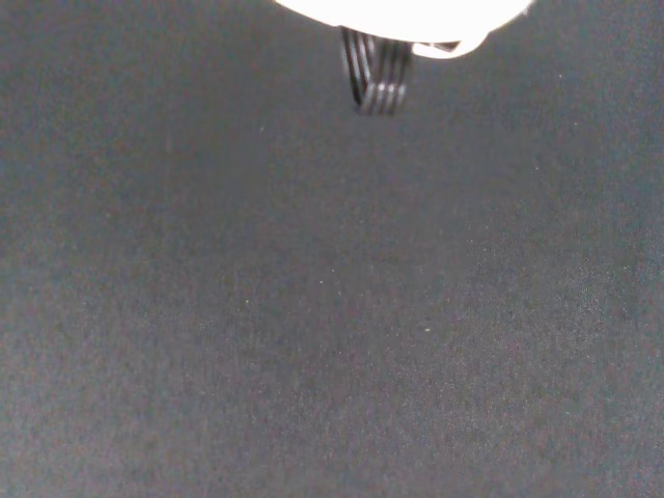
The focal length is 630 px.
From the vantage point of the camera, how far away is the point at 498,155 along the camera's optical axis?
23.7 centimetres

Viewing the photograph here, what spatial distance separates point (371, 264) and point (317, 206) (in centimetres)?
3.0

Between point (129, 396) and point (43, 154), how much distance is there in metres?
0.102

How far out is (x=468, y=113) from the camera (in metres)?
0.238

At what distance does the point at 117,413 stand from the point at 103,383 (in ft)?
0.043

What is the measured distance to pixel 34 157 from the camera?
0.252 metres

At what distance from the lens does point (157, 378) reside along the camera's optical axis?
9.86 inches

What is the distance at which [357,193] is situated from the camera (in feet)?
0.794

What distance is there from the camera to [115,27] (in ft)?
0.813

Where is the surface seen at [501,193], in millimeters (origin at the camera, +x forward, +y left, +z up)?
(238, -62, 21)

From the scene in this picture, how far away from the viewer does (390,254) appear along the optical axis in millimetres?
241

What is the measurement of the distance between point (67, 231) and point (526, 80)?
0.608 ft

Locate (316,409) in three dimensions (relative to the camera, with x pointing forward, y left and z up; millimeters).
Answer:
(245, 7, -62)

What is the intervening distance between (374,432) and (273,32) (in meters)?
0.158

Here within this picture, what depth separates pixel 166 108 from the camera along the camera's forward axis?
0.247m

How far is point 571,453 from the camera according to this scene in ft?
0.779

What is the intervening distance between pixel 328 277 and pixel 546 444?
0.102m

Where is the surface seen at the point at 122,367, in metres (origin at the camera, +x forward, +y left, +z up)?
(0.251, 0.084, -0.047)
